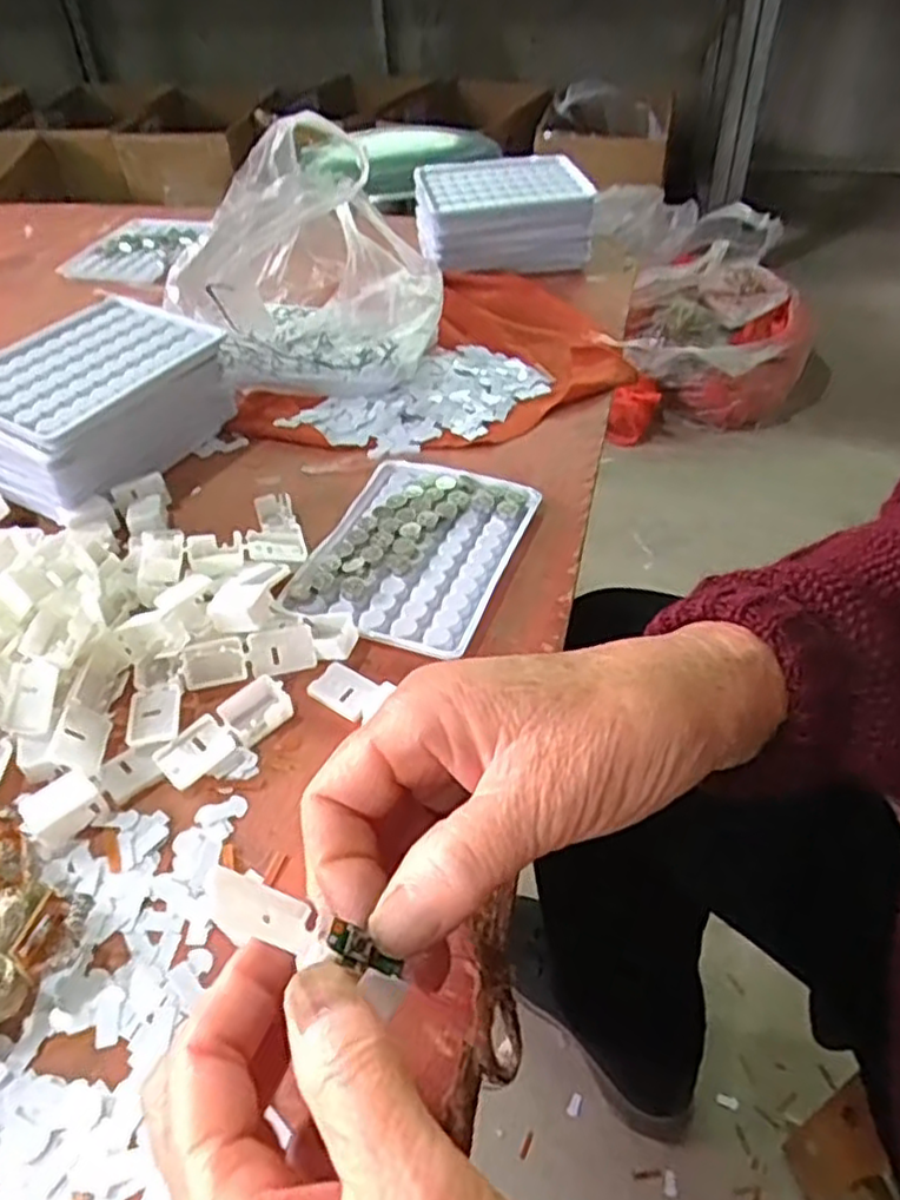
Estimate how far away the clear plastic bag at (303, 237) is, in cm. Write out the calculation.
Edge pixels: (237, 170), (412, 374)
Real span ≈ 17.7 cm
Span in the image = √((412 − 237)² + (374 − 170)²) = 269 px
Focal length ≈ 810 px
Distance from the camera = focal length × real span ÷ span in the image = 810 × 17.7 ÷ 269 = 53.3 cm
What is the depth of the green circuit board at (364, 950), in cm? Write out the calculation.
Edge pixels: (326, 934), (402, 972)
Real span ≈ 2.1 cm
Span in the image = √((402 − 326)² + (972 − 934)²) = 85 px
Distance from the camera = focal length × real span ÷ span in the image = 810 × 2.1 ÷ 85 = 20.0 cm
